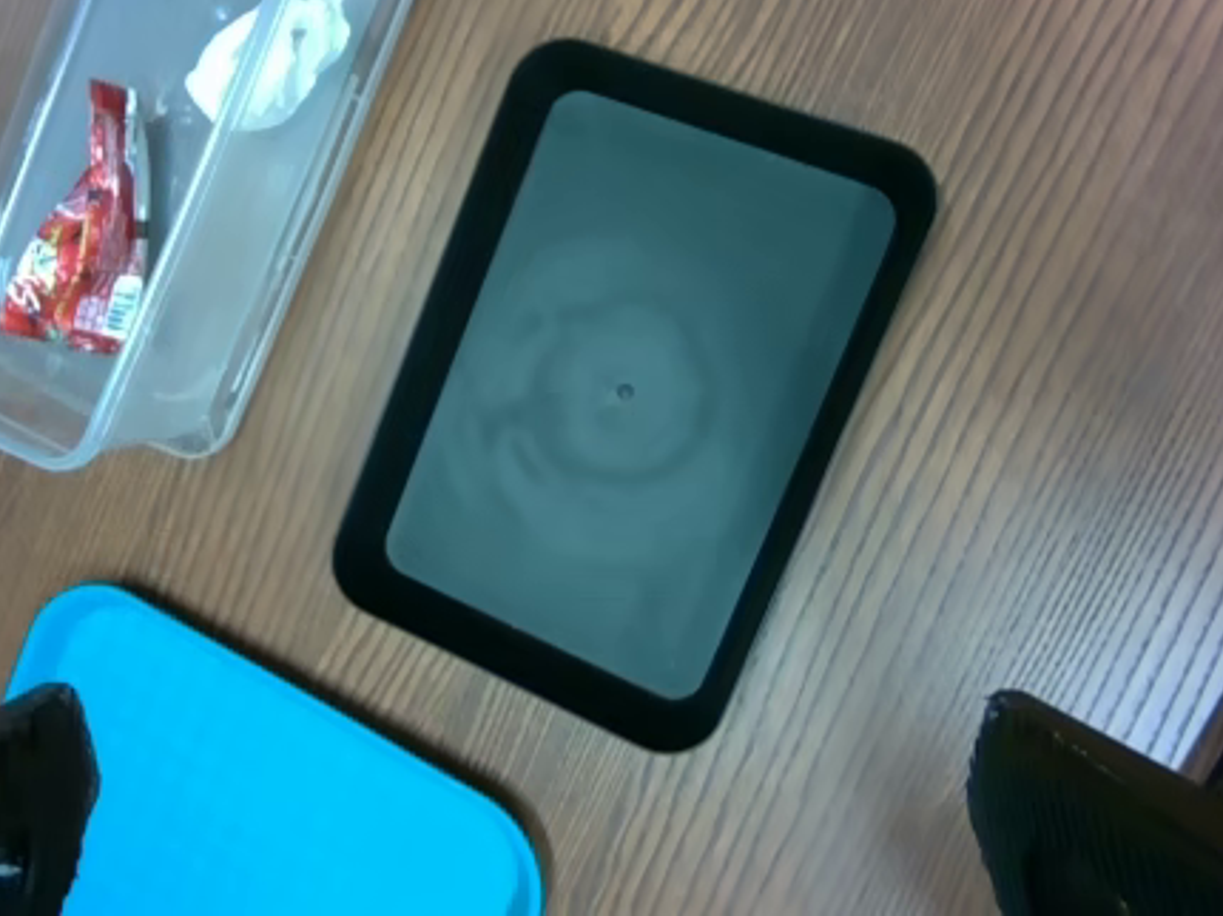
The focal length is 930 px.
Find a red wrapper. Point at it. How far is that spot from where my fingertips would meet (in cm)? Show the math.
Where the fingertips would meet: at (524, 739), depth ~ 9.5 cm
Red wrapper: at (75, 285), depth ~ 45.6 cm
Ahead = object depth - fingertip depth = 45.6 - 9.5 = 36.1 cm
Right of the fingertips ~ -22.4 cm
Down from the fingertips ~ -9.2 cm
Total distance = sqrt(ahead**2 + right**2 + down**2) = sqrt(36.1**2 + (-22.4)**2 + (-9.2)**2) = 43.5 cm
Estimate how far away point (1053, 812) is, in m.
0.080
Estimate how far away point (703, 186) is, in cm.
42.0
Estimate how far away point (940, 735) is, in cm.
40.1
